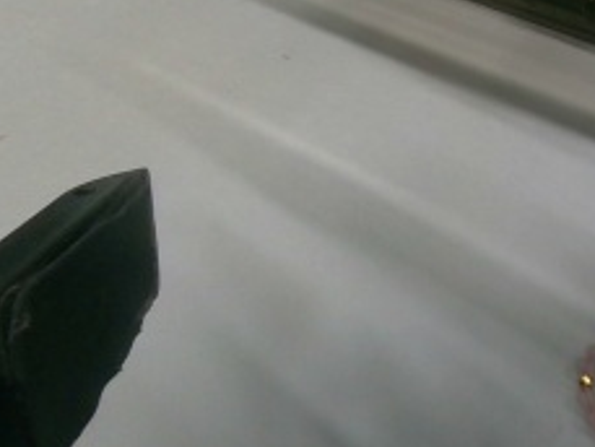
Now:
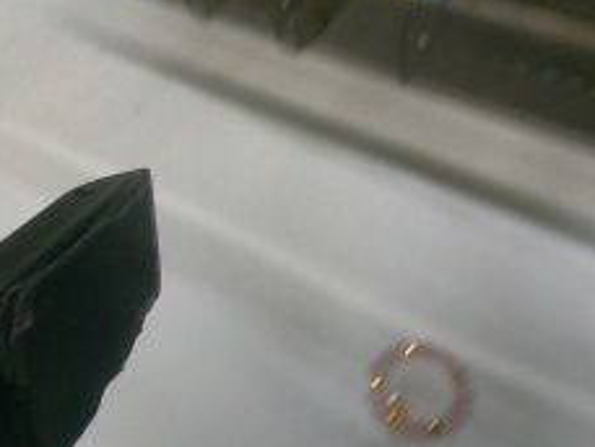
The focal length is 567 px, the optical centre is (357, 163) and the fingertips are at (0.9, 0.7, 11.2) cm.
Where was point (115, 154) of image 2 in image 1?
[261, 103]
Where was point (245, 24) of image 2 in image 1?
out of view
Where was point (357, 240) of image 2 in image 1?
[545, 215]
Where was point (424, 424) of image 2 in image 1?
out of view
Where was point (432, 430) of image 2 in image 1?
out of view
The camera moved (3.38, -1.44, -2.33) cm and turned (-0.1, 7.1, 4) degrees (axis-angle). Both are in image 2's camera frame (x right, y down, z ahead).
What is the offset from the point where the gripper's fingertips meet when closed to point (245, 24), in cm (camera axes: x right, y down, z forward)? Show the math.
Match in image 1: out of view, so can't triangulate
Depth by eye ≈ 13.1 cm
Right of the camera = (x - centre x) * depth / focal length = (245 - 357) * 13.1 / 567 = -2.6 cm
Down from the camera = (y - centre y) * depth / focal length = (24 - 163) * 13.1 / 567 = -3.2 cm
From the fingertips = (right, down, depth) - fingertips = (-2.6, -3.2, 13.1) - (0.9, 0.7, 11.2) = (-3.5, -3.9, 1.9) cm
Would closing now pinch that exact spot? no
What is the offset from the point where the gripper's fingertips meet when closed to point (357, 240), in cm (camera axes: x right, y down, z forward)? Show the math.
Match in image 1: (545, 215)
Lens distortion: small
With the camera's turn undone = (545, 215) rotated by (0.1, -7.1, -4) degrees = (473, 202)
Parallax in x = 473 - 357 = 116 px
Pixels from centre = 473 - 357 = 116 px
Depth = (focal length * move right - pixels from centre * move ahead) / parallax = (567 * 3.38 - 116 * (-2.33)) / 116 = (1916.46 - (-270.28)) / 116 = 2186.74 / 116 = 18.9 cm
Right of the camera = (x - centre x) * depth / focal length = (357 - 357) * 18.9 / 567 = 0.0 cm
Down from the camera = (y - centre y) * depth / focal length = (240 - 163) * 18.9 / 567 = 2.6 cm
From the fingertips = (right, down, depth) - fingertips = (0.0, 2.6, 18.9) - (0.9, 0.7, 11.2) = (-0.9, 1.9, 7.7) cm
Would closing now pinch that exact spot? no
